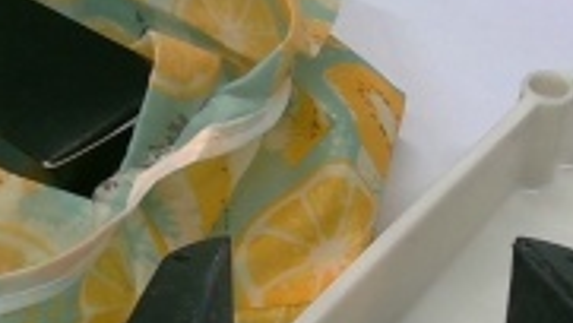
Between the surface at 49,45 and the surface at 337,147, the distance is 9.5 cm.
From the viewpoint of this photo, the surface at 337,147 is 18.5 cm away.
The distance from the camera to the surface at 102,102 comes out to 19.3 cm.
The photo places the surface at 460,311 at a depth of 19.5 cm.
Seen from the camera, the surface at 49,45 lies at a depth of 21.5 cm.
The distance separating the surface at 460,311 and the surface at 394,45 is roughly 14.1 cm.
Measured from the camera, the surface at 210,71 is 20.7 cm away.
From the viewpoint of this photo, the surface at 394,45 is 30.1 cm away.
